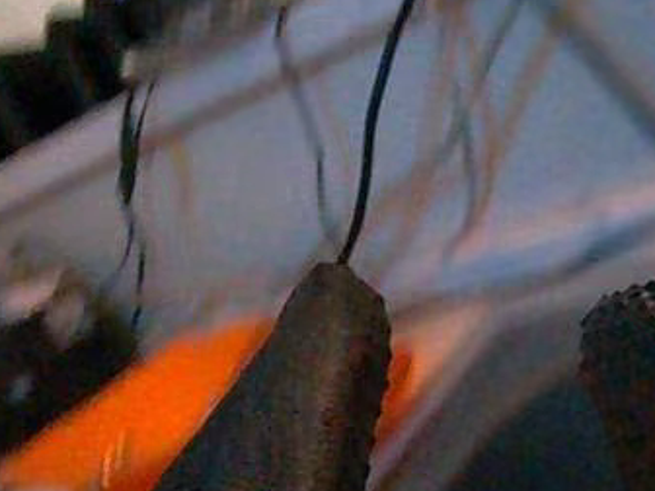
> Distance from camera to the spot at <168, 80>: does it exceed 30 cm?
Yes
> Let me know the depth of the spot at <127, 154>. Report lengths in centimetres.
60.0 cm
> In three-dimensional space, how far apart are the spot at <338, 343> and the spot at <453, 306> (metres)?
0.455 m
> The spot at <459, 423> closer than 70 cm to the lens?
Yes
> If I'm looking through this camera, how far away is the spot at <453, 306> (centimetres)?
52.5 cm
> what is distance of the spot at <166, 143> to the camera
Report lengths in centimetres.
65.7 cm
